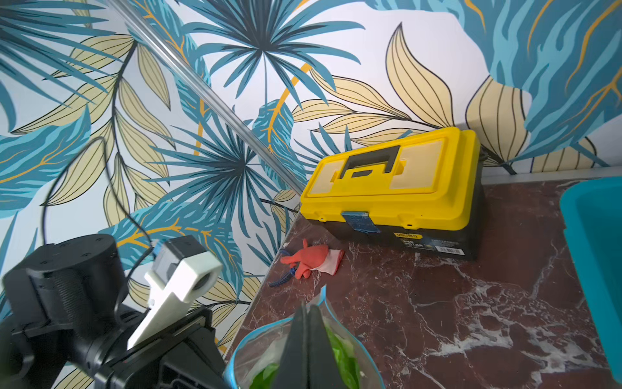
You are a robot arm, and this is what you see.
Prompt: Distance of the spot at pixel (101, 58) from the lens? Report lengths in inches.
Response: 22.3 inches

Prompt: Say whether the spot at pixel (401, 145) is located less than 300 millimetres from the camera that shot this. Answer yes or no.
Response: no

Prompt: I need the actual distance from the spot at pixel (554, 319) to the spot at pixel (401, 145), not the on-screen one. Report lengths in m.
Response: 0.311 metres

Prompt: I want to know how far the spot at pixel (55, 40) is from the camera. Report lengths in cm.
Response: 51.4 centimetres

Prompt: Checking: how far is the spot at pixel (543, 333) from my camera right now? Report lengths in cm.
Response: 29.1 centimetres

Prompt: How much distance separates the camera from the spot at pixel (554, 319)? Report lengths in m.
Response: 0.292 metres

